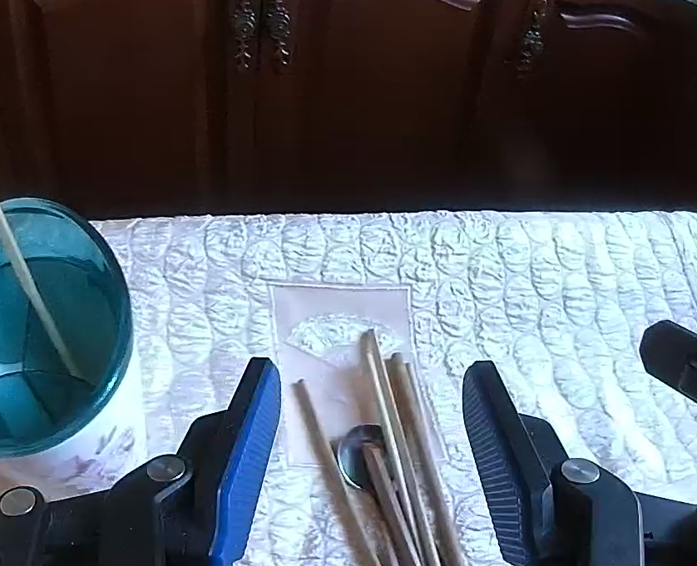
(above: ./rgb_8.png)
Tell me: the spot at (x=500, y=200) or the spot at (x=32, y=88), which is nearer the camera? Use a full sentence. Depth-wise, of the spot at (x=500, y=200) and the spot at (x=32, y=88), the nearer is the spot at (x=32, y=88).
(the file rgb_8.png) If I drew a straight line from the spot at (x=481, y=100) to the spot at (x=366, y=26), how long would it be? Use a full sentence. The spot at (x=481, y=100) and the spot at (x=366, y=26) are 23.7 cm apart.
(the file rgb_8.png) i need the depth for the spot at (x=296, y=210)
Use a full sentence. The spot at (x=296, y=210) is at a depth of 85.6 cm.
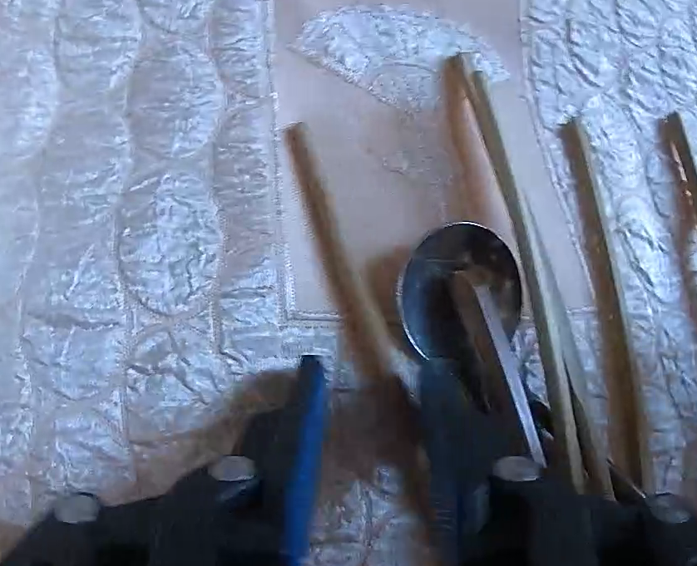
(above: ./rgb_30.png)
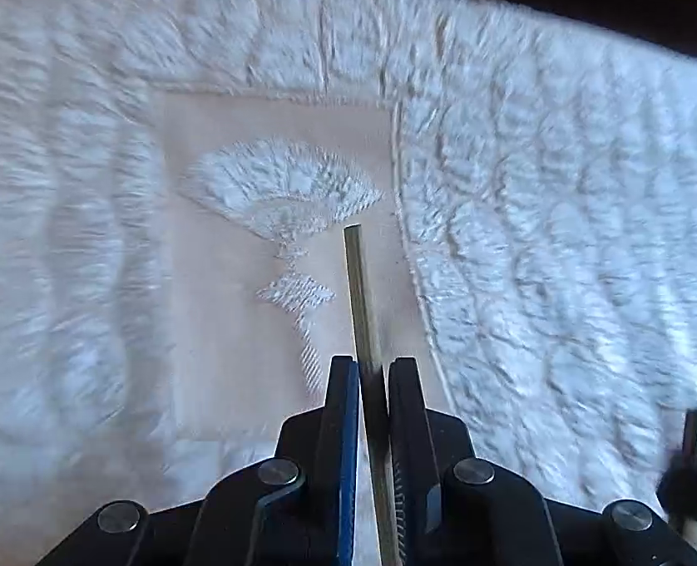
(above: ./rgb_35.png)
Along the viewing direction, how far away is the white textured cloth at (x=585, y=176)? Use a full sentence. The distance from the camera to the white textured cloth at (x=585, y=176) is 24.0 cm.
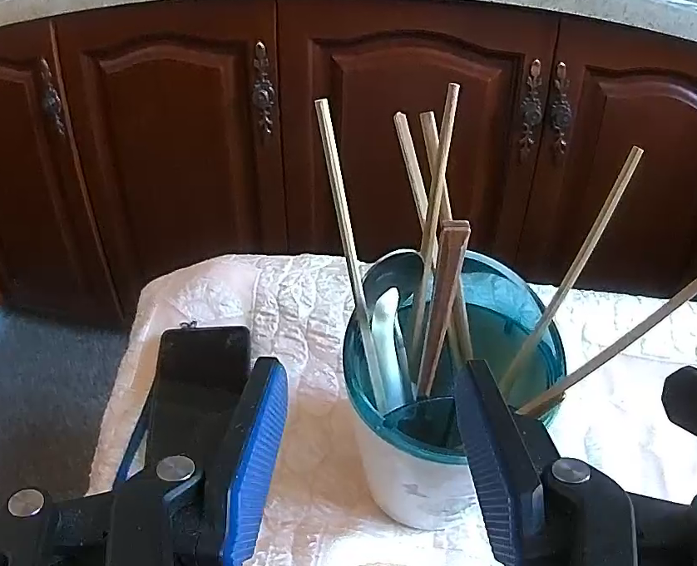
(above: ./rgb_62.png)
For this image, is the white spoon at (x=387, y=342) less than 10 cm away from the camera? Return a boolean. false
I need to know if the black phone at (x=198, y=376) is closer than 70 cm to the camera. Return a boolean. true
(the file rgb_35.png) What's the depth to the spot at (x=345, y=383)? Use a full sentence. As far as I can tell, the spot at (x=345, y=383) is 10.8 cm from the camera.
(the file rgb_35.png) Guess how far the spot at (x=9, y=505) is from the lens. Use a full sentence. The estimated depth of the spot at (x=9, y=505) from the camera is 12.8 cm.
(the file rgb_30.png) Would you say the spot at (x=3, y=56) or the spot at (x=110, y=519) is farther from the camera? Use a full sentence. As for the spot at (x=3, y=56) and the spot at (x=110, y=519), the farther away is the spot at (x=3, y=56).
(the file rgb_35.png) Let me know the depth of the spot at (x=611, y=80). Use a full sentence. The distance between the lens and the spot at (x=611, y=80) is 24.2 cm.
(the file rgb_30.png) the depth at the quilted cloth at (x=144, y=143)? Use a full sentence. The quilted cloth at (x=144, y=143) lies at roughly 14.0 cm from the camera.
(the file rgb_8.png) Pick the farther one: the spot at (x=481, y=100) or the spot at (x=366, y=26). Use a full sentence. Of the spot at (x=481, y=100) and the spot at (x=366, y=26), the more distant from the viewpoint is the spot at (x=481, y=100).
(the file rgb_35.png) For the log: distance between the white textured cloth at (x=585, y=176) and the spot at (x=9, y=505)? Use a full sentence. The estimated distance from the spot at (x=9, y=505) to the white textured cloth at (x=585, y=176) is 28.7 cm.
